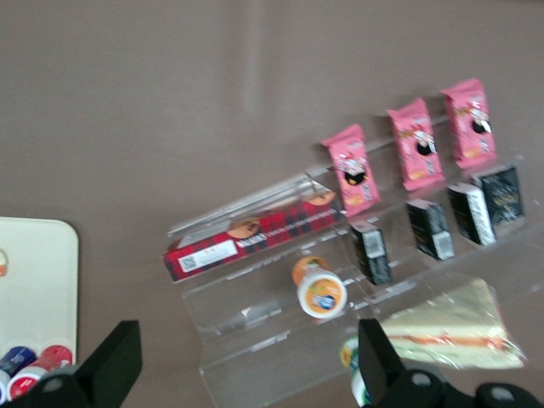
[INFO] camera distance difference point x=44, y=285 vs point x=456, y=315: 171 millimeters
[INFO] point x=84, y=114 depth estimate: 560 millimeters
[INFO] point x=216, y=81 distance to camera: 565 millimeters
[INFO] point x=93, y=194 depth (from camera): 576 millimeters
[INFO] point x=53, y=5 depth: 537 millimeters
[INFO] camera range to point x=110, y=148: 569 millimeters
